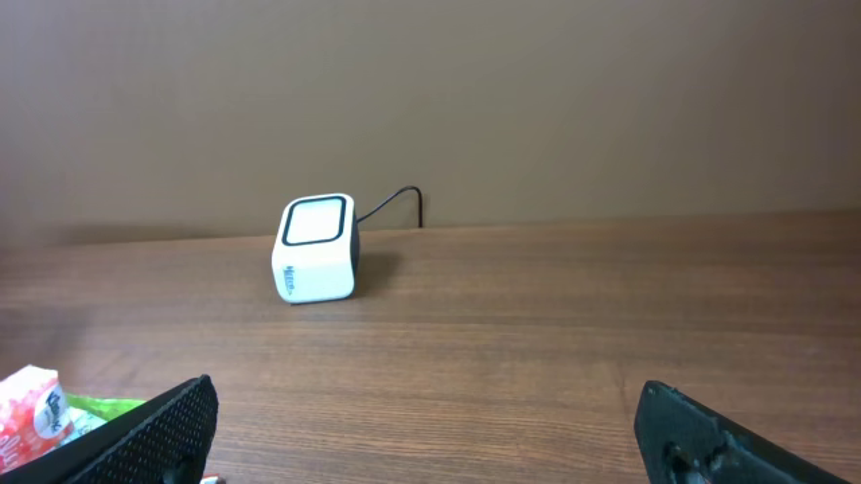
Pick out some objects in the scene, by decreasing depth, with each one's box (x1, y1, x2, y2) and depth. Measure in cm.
1. white cube device: [272, 194, 359, 304], 48.0 cm
2. colorful plastic package: [0, 366, 73, 473], 26.6 cm

